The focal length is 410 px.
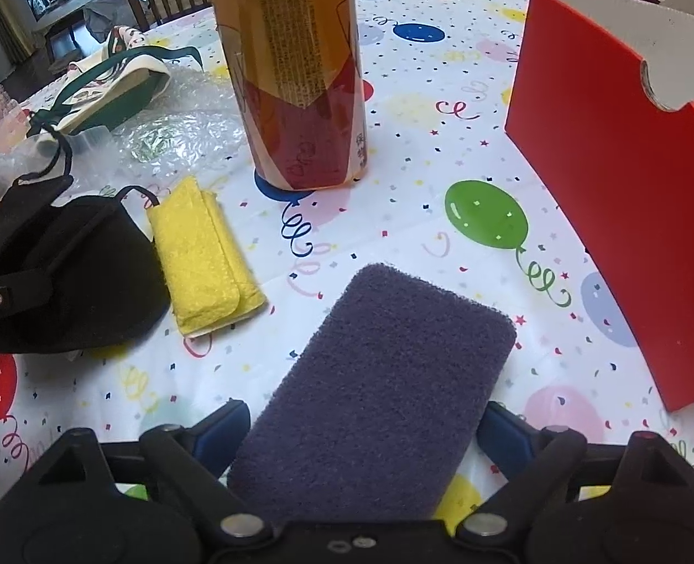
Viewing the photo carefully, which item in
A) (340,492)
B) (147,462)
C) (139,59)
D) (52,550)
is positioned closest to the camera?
(52,550)

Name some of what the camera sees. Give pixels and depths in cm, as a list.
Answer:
- balloon-print tablecloth (428, 167): 22.8 cm
- red open box (668, 244): 13.0 cm
- green-trimmed cloth pouch (114, 84): 24.2 cm
- purple scouring sponge (385, 393): 13.1 cm
- folded yellow cloth (202, 259): 17.8 cm

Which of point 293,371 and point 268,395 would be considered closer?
point 293,371

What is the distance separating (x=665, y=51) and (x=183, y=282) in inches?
13.46

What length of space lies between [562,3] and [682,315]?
0.504 feet

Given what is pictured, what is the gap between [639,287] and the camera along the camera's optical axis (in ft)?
0.507

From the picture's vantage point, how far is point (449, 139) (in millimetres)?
241

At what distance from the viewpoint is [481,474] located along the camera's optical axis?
0.139 metres

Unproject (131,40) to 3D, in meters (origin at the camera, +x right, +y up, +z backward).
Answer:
(-0.186, 0.210, -0.275)

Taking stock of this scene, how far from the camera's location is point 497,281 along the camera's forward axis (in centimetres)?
18.5

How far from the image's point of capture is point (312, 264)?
199 mm

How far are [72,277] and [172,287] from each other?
0.167ft

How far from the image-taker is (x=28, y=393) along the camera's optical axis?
175 mm

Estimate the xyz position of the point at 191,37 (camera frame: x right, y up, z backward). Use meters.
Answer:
(-0.175, 0.275, -0.379)

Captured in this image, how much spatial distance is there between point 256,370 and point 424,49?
0.962 ft

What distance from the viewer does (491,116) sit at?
0.826 feet

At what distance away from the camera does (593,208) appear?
0.583ft

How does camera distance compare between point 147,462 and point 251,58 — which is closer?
point 147,462
